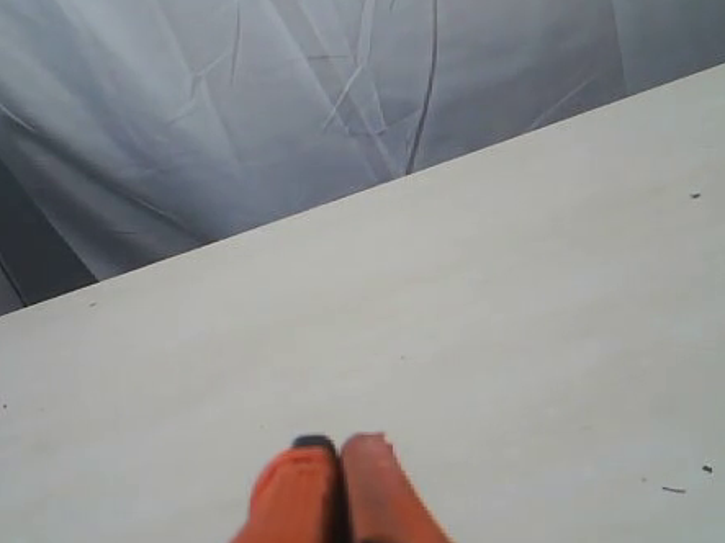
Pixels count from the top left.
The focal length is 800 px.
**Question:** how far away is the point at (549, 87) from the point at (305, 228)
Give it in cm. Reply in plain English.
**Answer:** The actual distance between the point at (305, 228) and the point at (549, 87) is close to 31.8 centimetres.

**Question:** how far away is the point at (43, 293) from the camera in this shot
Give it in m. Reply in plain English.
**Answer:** Looking through the camera, the point at (43, 293) is about 1.054 metres away.

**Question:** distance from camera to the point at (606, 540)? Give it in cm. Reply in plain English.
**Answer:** The camera is separated from the point at (606, 540) by 32.5 centimetres.

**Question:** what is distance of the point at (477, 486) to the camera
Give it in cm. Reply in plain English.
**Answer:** In this image, the depth of the point at (477, 486) is roughly 36.9 centimetres.

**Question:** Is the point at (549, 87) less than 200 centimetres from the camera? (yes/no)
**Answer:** Yes

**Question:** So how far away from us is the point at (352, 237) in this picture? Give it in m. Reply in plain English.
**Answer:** Along the camera's viewing axis, the point at (352, 237) is 0.626 metres out.

